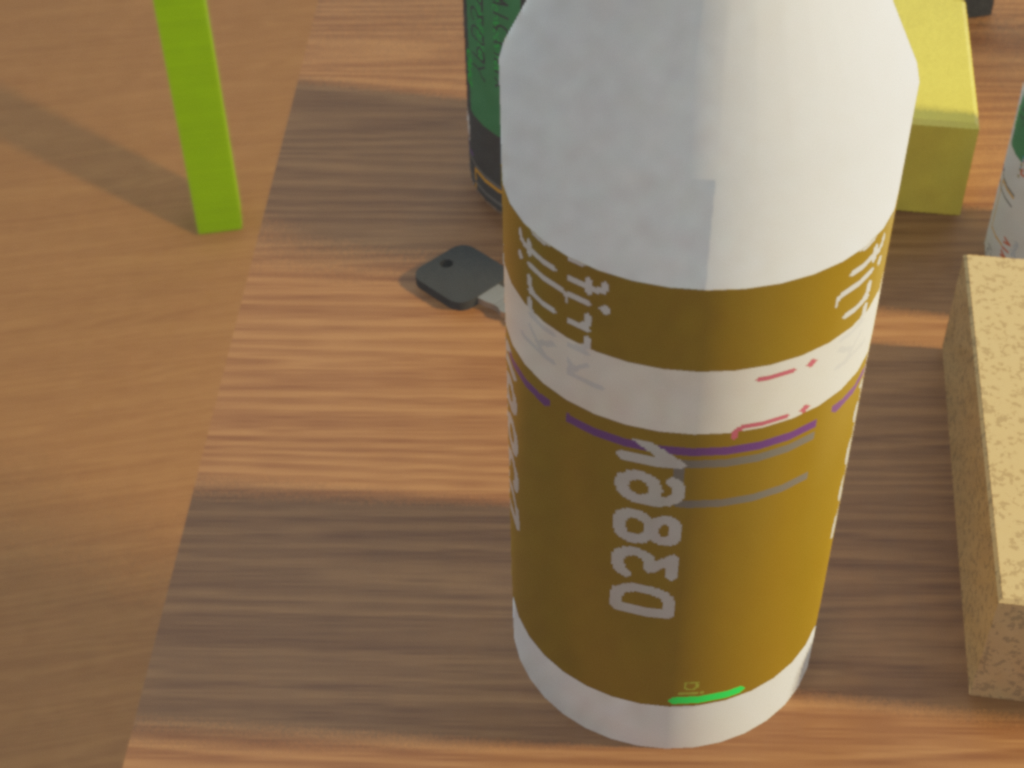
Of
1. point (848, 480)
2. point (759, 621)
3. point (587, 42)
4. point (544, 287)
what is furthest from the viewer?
point (848, 480)

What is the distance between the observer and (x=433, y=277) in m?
0.43

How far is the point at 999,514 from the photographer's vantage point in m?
0.32

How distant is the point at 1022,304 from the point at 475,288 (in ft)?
0.49

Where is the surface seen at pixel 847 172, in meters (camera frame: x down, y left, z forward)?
(-0.032, -0.051, 0.226)

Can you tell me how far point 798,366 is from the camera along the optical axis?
249 mm

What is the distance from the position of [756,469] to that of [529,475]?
0.05 meters

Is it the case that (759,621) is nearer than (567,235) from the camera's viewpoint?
No

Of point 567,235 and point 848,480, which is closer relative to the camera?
point 567,235

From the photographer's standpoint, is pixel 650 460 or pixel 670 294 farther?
pixel 650 460

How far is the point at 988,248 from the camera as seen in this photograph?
0.43m

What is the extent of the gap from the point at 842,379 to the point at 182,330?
1.38 metres

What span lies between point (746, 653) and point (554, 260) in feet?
0.33

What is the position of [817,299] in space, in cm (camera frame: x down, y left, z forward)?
(-1.4, -4.9, 24.1)

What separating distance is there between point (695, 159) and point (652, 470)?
6.4 cm

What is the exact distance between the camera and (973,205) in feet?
1.51

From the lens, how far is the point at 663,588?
28.3cm

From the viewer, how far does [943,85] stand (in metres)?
0.45

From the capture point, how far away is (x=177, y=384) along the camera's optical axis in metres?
1.52

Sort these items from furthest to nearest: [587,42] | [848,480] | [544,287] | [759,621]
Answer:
[848,480]
[759,621]
[544,287]
[587,42]

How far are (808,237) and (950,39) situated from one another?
0.884ft

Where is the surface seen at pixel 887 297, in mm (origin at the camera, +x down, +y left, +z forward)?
(-25, -107, 428)

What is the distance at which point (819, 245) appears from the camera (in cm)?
23.3
